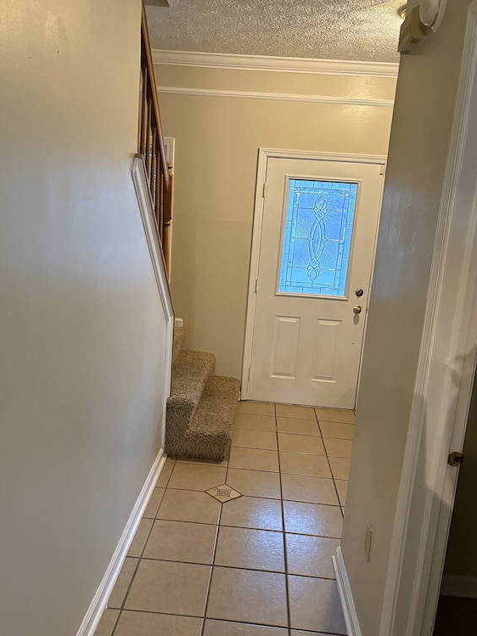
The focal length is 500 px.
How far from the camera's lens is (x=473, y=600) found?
208 cm

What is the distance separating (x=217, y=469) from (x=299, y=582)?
1024 millimetres

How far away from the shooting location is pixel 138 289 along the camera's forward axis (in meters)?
2.22

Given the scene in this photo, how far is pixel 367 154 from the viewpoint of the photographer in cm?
383

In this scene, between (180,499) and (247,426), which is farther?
(247,426)

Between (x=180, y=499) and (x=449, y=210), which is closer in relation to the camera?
(x=449, y=210)

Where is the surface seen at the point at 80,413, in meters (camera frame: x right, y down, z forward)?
(-0.49, 0.29, 1.52)

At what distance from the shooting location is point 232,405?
11.7 feet

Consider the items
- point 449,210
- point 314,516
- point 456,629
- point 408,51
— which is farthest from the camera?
point 314,516

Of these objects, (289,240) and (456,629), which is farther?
(289,240)

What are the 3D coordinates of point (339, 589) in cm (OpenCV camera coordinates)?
(42, 113, 207)

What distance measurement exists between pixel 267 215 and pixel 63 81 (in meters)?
2.75

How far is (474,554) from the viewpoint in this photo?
81.9 inches

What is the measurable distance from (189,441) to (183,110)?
2440 mm

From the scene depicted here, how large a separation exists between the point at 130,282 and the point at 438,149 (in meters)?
1.24

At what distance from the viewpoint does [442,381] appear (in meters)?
1.31

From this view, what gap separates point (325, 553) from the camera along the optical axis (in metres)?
2.32

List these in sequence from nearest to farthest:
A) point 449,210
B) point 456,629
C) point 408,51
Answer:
point 449,210 → point 408,51 → point 456,629

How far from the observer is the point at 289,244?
156 inches

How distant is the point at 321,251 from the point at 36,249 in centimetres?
308

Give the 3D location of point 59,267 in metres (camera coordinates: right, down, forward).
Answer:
(-0.46, -0.13, 1.29)

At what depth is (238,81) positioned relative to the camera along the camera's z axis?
377 cm

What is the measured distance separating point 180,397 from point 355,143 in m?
2.32
